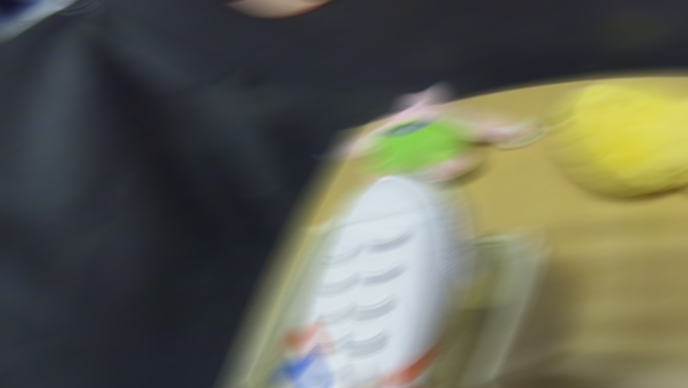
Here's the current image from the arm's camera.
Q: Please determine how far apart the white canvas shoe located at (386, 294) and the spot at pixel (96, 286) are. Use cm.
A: About 86.4 cm.
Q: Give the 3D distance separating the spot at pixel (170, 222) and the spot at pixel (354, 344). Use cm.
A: roughly 87.0 cm
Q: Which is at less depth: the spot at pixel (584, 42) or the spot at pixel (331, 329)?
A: The spot at pixel (331, 329), by the look of it.
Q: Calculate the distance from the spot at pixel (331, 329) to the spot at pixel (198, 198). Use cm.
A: The distance is about 88.5 cm.
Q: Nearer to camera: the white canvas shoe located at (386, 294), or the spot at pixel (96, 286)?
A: Going with the white canvas shoe located at (386, 294).
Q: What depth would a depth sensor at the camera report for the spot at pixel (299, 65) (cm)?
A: Close to 83.7 cm.
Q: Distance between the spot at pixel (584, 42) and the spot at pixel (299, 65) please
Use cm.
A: Roughly 63.1 cm in a straight line.
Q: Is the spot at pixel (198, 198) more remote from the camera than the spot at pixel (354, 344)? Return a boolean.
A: true
